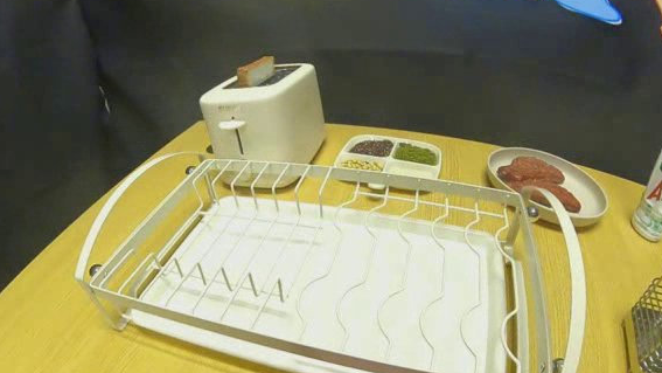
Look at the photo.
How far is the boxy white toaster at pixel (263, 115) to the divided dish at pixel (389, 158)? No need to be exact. Just about 0.22 m.
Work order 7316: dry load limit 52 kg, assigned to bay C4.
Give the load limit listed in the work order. 52 kg
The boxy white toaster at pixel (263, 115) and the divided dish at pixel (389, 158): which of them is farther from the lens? The divided dish is more distant.
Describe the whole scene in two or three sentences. A white wire rack with curved handles sits at the front of a yellowish wooden table, with nothing in it. Behind it are a white toaster holding bread, a divided dish of small foods and a pale bowl of reddish-brown pieces. A can and a metal mesh item are partly in view at the right, and the background is dark.
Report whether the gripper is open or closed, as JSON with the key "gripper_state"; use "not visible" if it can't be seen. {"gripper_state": "not visible"}
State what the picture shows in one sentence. An empty white dish rack stands on a wooden table with a toaster and some dishes of food behind it.
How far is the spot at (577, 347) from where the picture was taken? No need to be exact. 0.18 m from the camera.
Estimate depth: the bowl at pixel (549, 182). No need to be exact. The bowl at pixel (549, 182) sits about 0.53 m away.
